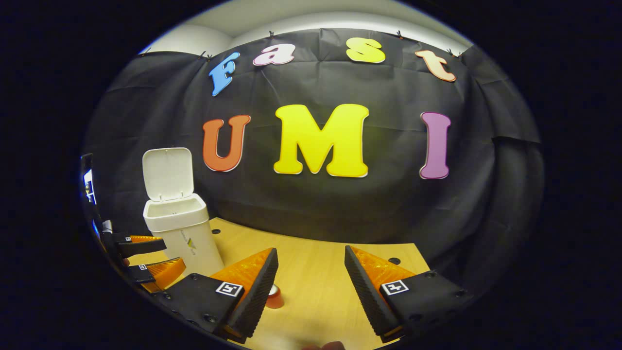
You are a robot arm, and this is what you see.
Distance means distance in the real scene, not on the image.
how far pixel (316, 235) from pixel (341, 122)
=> ~0.538 meters
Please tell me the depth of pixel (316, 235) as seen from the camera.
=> ~0.651 meters
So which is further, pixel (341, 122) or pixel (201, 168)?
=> Pixel (201, 168)
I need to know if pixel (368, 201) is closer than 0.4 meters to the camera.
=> No
